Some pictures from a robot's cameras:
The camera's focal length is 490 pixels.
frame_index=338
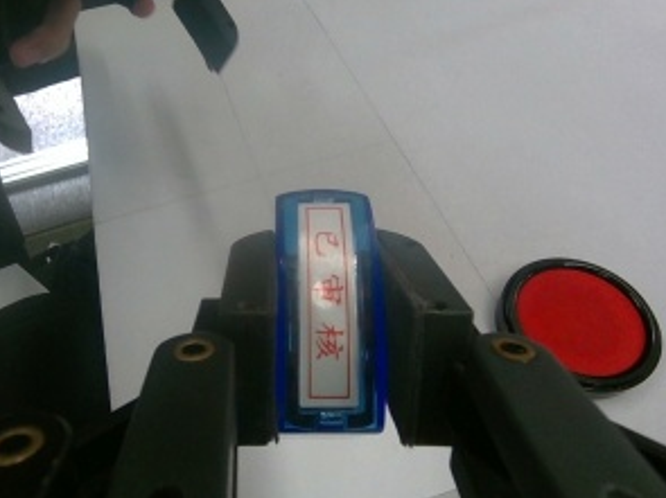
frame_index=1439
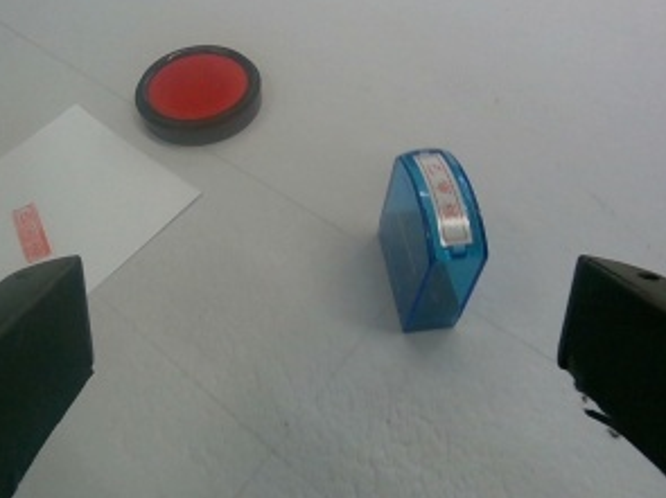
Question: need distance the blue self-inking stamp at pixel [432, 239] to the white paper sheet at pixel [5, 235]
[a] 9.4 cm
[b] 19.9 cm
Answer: b

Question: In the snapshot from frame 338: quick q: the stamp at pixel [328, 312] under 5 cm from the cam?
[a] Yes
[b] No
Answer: b

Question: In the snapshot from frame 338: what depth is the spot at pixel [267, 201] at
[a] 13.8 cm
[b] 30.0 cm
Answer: b

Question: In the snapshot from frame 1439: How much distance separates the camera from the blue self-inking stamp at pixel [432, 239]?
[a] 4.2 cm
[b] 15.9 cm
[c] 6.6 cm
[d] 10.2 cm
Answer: b

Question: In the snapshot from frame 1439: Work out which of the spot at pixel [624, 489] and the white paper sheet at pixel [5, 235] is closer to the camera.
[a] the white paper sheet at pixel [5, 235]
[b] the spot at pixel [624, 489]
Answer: b

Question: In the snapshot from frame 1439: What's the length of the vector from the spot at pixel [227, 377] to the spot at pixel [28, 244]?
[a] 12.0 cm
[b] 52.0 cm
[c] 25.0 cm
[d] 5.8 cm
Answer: a

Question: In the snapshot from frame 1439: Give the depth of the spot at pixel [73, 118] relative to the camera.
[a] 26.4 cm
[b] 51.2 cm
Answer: a

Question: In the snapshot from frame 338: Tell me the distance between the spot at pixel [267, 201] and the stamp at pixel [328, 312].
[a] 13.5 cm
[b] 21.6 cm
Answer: b

